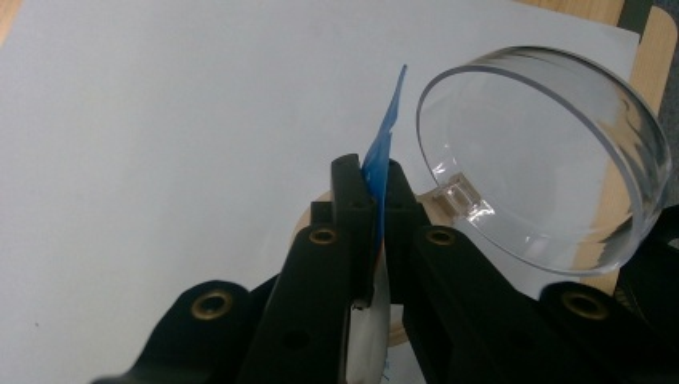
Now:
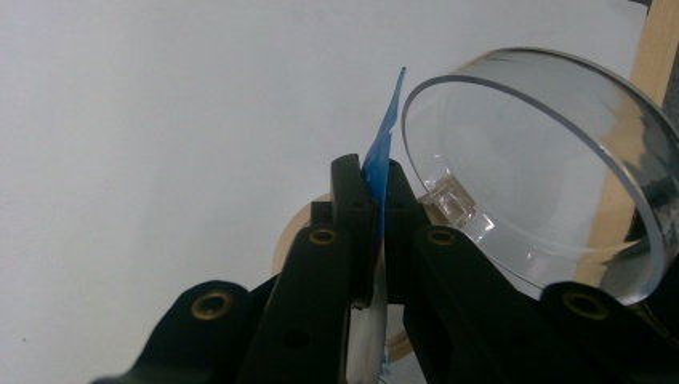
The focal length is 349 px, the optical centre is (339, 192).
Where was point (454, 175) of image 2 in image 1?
[460, 167]
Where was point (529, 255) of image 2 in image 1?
[527, 238]
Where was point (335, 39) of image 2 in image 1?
[350, 52]
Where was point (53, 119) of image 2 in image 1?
[82, 114]
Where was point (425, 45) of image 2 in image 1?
[433, 61]
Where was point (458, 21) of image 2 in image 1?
[465, 40]
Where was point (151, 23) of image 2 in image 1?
[180, 31]
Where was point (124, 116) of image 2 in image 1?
[148, 114]
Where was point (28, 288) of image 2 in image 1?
[44, 274]
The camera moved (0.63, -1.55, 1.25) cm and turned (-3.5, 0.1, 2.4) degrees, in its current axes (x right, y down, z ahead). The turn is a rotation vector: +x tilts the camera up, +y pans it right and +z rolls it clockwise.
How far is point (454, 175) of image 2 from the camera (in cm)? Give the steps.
Same point in image 1: (460, 167)
Lens distortion: small
Without the rotation = (460, 167) rotated by (3.5, -0.1, -2.4) degrees = (459, 140)
Disparity in y = 140 − 175 = -35 px
Pixels from centre = 140 − 192 = -52 px
Depth = (focal length × move down − pixels from centre × move ahead) / disparity = (349 × (-1.55) − (-52) × 1.25) / (-35) = (-540.95 − (-65)) / (-35) = -475.95 / (-35) = 13.6 cm
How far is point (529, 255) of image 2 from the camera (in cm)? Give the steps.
Same point in image 1: (527, 238)
Lens distortion: small
Without the rotation = (527, 238) rotated by (3.5, -0.1, -2.4) degrees = (526, 209)
Disparity in y = 209 − 255 = -46 px
Pixels from centre = 209 − 192 = 17 px
Depth = (focal length × move down − pixels from centre × move ahead) / disparity = (349 × (-1.55) − 17 × 1.25) / (-46) = (-540.95 − 21.25) / (-46) = -562.2 / (-46) = 12.2 cm
